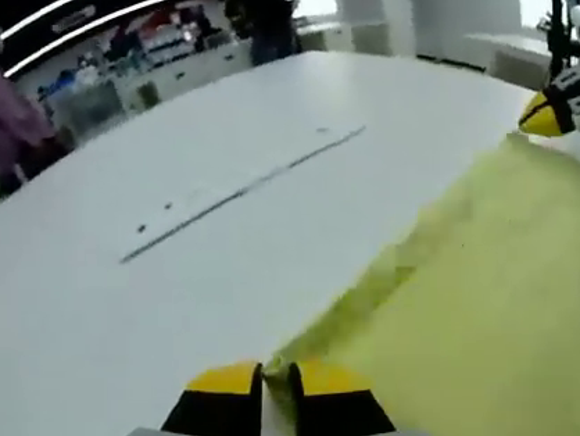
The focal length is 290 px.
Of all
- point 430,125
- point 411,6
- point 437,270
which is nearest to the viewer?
point 437,270

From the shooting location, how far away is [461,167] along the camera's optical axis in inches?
9.18

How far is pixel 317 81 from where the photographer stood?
1.748ft

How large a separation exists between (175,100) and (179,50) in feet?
16.628

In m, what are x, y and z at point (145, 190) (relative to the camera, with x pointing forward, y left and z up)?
(0.305, 0.163, 0.033)

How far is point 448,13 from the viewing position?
3.233 m

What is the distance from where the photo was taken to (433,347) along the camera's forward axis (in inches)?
4.64

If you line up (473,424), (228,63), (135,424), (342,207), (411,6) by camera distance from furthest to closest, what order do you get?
(411,6), (228,63), (342,207), (135,424), (473,424)

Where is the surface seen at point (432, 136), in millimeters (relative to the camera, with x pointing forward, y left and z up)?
(286, -154, 90)

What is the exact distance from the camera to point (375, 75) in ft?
1.713

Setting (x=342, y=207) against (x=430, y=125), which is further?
(x=430, y=125)

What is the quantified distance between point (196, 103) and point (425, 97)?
0.461 metres

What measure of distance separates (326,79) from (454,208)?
17.15 inches

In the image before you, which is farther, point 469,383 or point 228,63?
point 228,63

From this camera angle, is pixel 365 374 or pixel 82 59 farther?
pixel 82 59

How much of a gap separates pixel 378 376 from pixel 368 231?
10.1cm

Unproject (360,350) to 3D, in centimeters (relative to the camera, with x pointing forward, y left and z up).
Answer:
(12.8, -3.4, -6.2)

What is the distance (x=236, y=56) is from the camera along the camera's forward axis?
200.6cm

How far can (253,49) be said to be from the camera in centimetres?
199.9

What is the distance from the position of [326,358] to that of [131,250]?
0.183 m

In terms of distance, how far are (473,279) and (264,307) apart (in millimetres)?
121

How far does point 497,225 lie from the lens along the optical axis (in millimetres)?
164

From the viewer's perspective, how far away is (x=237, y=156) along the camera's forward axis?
0.319 m
